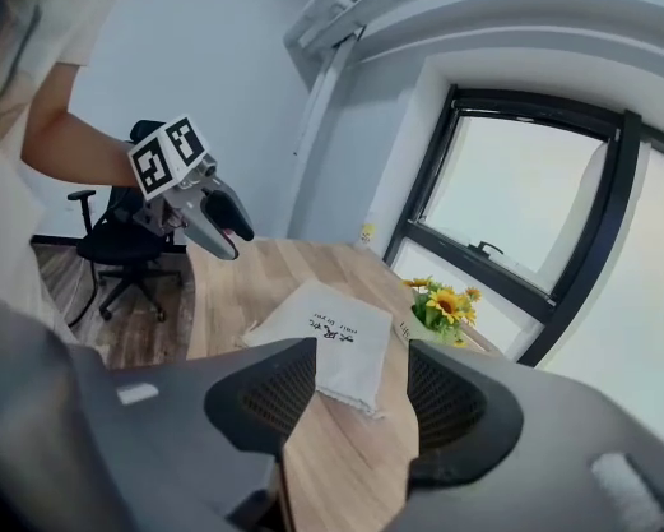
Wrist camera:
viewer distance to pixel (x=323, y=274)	62.8 centimeters
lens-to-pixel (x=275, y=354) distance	8.2 centimeters
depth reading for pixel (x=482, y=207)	72.8 centimeters
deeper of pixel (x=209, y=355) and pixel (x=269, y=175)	pixel (x=269, y=175)
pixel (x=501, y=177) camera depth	62.2 centimeters
